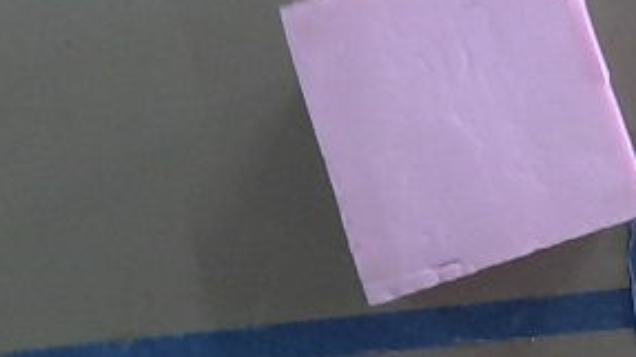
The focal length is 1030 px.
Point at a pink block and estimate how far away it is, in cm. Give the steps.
Location: (453, 76)
Opposite edges: (325, 156), (603, 65)
Apparent span = √((603 − 325)² + (156 − 65)²) = 293 px
Actual span ≈ 5.8 cm
Distance from the camera = focal length × actual span ÷ apparent span = 1030 × 5.8 ÷ 293 = 20.4 cm
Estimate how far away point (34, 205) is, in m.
0.26
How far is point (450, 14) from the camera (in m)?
0.21
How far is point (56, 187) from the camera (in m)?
0.26
